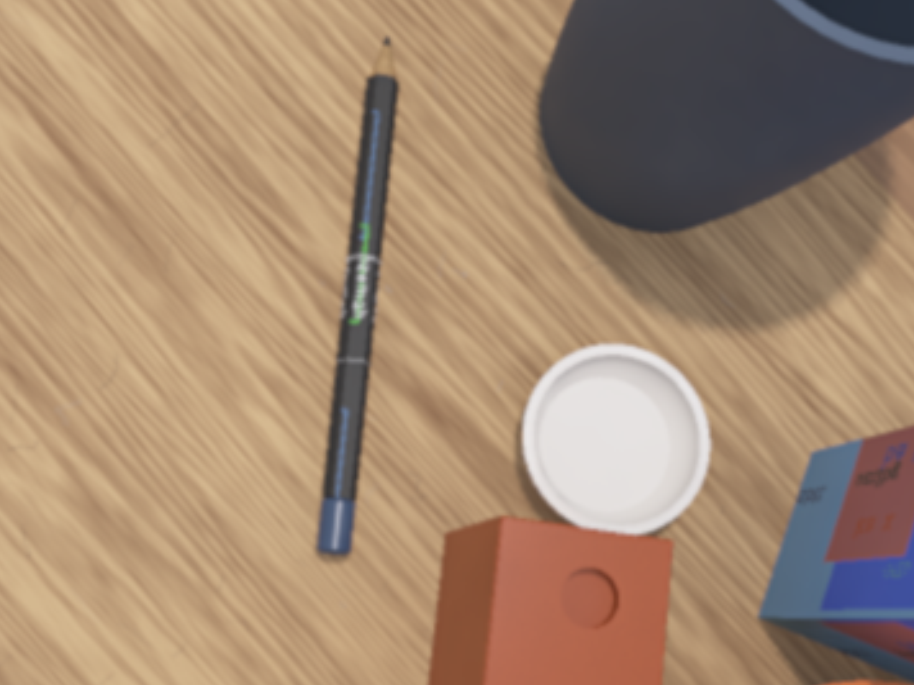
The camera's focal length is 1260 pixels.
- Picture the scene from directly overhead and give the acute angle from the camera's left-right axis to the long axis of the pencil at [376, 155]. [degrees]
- 85 degrees.
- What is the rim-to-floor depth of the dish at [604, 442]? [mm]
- 10mm.
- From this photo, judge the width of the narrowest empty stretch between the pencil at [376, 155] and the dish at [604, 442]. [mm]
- 41mm.
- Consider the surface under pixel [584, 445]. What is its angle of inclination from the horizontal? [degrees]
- 0 degrees.
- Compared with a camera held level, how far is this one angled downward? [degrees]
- 72 degrees.
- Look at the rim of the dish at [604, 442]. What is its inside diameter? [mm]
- 45mm.
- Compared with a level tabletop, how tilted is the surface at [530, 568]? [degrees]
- 0 degrees.
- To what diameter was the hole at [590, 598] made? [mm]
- 13mm.
